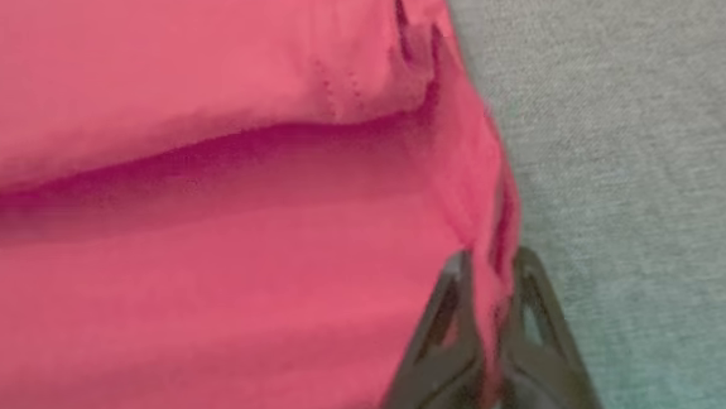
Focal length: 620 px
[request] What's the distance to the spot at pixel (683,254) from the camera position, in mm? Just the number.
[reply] 127
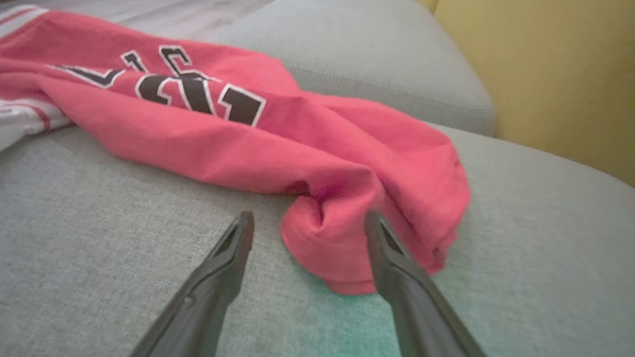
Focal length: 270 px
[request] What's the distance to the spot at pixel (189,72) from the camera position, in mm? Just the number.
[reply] 249
